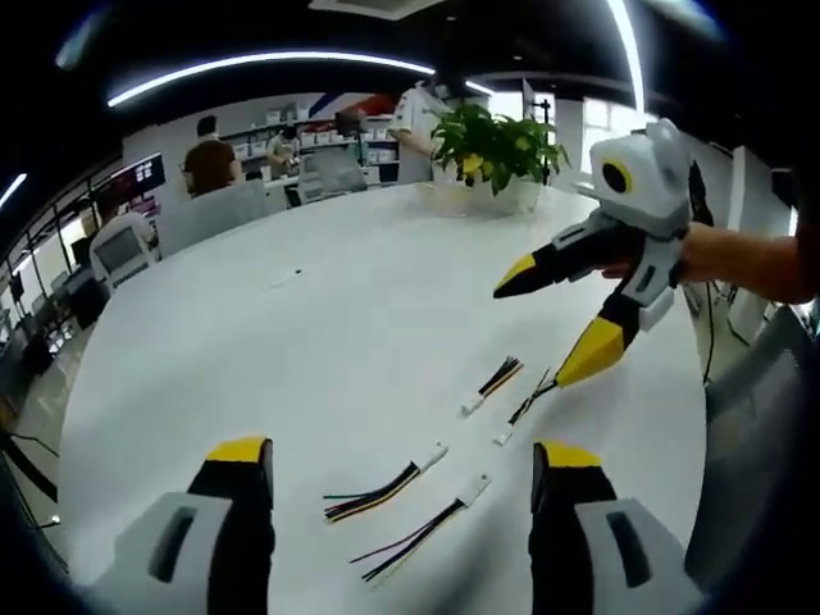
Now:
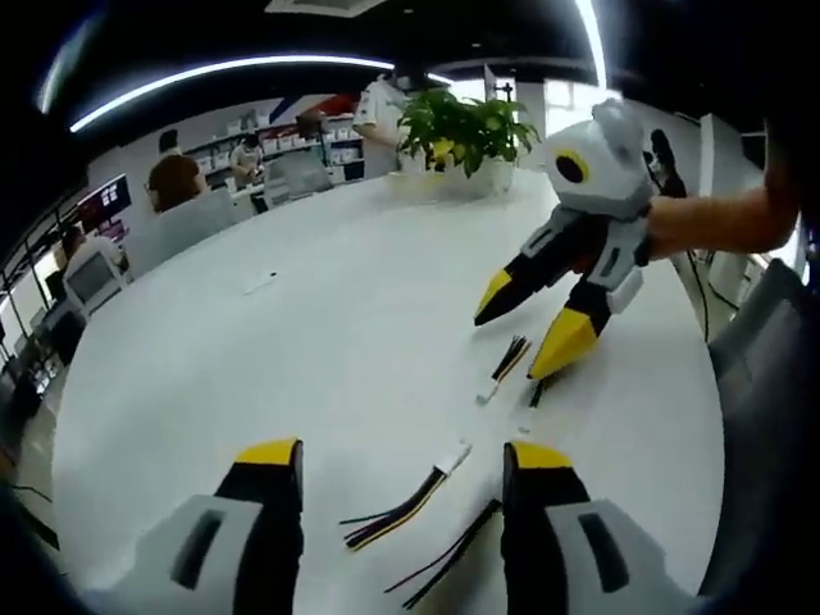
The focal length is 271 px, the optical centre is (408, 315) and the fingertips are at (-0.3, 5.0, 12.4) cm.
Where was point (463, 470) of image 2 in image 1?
[437, 469]
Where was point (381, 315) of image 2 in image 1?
[393, 323]
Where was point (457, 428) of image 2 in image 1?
[439, 432]
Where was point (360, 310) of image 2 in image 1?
[374, 316]
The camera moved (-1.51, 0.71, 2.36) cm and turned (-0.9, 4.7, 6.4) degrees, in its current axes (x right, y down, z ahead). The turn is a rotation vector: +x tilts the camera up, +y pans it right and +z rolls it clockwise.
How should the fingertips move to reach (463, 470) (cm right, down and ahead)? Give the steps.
Same point in image 1: (437, 469)
Lens distortion: significant, but it mostly cancels in the depth
Corrected for the turn = (437, 469) rotated by (0.9, -4.7, -6.4) degrees = (431, 459)
Disparity in x = 431 - 463 = -32 px
Pixels from centre = 431 - 408 = 23 px
Depth = (focal length · move right - pixels from centre · move ahead) / disparity = (271 · (-1.51) - 23 · 2.36) / (-32) = (-409.21 - 54.28) / (-32) = -463.49 / (-32) = 14.5 cm
Right of the camera ≈ 3.4 cm
Down from the camera ≈ 9.6 cm
Offset = (right, down, depth) - fingertips = (3.4, 9.6, 14.5) - (-0.3, 5.0, 12.4) = (3.7, 4.6, 2.1) cm
Would closing now pinch that exact spot? no
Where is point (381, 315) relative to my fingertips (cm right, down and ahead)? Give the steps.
Same point in image 1: (393, 323)
Lens distortion: too large to triangulate
Depth ≈ 26.4 cm
Right of the camera = (x - centre x) · depth / focal length = (381 - 408) · 26.4 / 271 = -2.6 cm
Down from the camera = (y - centre y) · depth / focal length = (315 - 315) · 26.4 / 271 = 0.0 cm
Offset = (right, down, depth) - fingertips = (-2.6, 0.0, 26.4) - (-0.3, 5.0, 12.4) = (-2.3, -5.0, 14.0) cm
Would closing now pinch that exact spot? no
